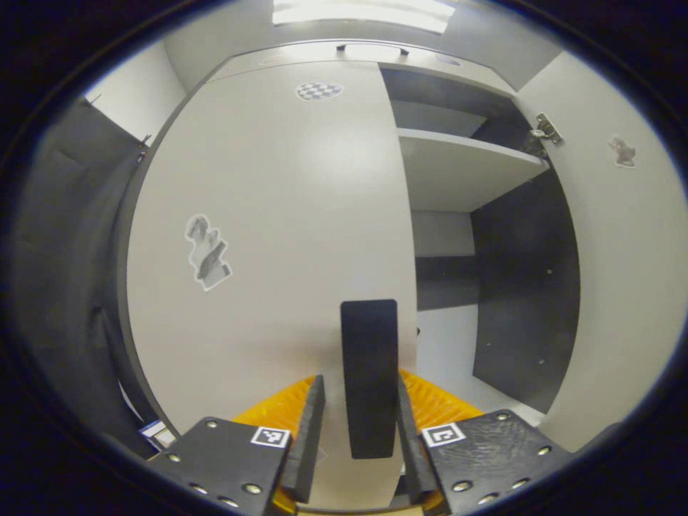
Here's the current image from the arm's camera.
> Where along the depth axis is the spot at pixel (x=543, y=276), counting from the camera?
24.8 cm
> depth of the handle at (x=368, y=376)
11.0 cm
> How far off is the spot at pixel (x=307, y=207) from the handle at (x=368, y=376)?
13.0 cm
